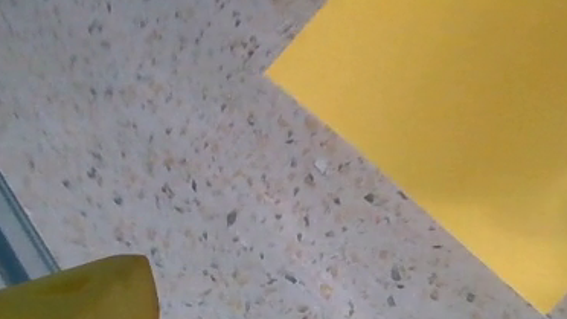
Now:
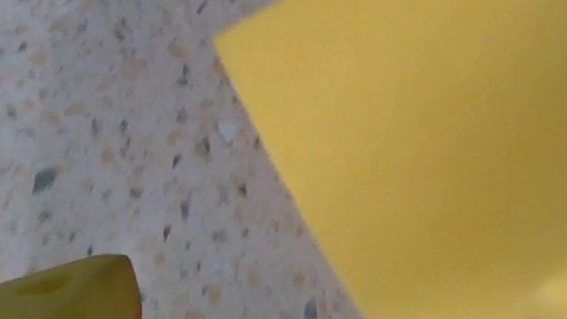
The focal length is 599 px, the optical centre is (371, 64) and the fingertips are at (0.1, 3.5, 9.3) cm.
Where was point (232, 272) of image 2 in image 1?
[342, 255]
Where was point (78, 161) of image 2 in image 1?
[245, 203]
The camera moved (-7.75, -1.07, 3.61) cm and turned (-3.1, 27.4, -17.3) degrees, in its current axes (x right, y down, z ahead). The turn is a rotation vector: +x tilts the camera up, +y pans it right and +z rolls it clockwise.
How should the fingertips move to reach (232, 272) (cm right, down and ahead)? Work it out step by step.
Match in image 1: (342, 255)
Lens distortion: small
Corrected for the turn = (342, 255) rotated by (3.1, -27.4, 17.3) degrees = (-34, 182)
Shift in x = -34 - 232 = -266 px
Pixels from centre = -34 - 371 = -405 px
Depth = (focal length * move right - pixels from centre * move ahead) / shift = (599 * (-7.75) - (-405) * 3.61) / (-266) = (-4642.25 - (-1462.05)) / (-266) = -3180.2 / (-266) = 12.0 cm
Right of the camera = (x - centre x) * depth / focal length = (232 - 371) * 12.0 / 599 = -2.8 cm
Down from the camera = (y - centre y) * depth / focal length = (272 - 64) * 12.0 / 599 = 4.2 cm
Offset = (right, down, depth) - fingertips = (-2.8, 4.2, 12.0) - (0.1, 3.5, 9.3) = (-2.9, 0.7, 2.7) cm
Between the fingers? no
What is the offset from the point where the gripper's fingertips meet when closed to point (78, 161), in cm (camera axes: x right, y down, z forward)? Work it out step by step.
Match in image 1: (245, 203)
Lens distortion: small
Corrected for the turn = (245, 203) rotated by (3.1, -27.4, 17.3) degrees = (-156, 96)
Shift in x = -156 - 78 = -234 px
Pixels from centre = -156 - 371 = -527 px
Depth = (focal length * move right - pixels from centre * move ahead) / shift = (599 * (-7.75) - (-527) * 3.61) / (-234) = (-4642.25 - (-1902.47)) / (-234) = -2739.78 / (-234) = 11.7 cm
Right of the camera = (x - centre x) * depth / focal length = (78 - 371) * 11.7 / 599 = -5.7 cm
Down from the camera = (y - centre y) * depth / focal length = (161 - 64) * 11.7 / 599 = 1.9 cm
Offset = (right, down, depth) - fingertips = (-5.7, 1.9, 11.7) - (0.1, 3.5, 9.3) = (-5.8, -1.6, 2.4) cm
Between the fingers? no
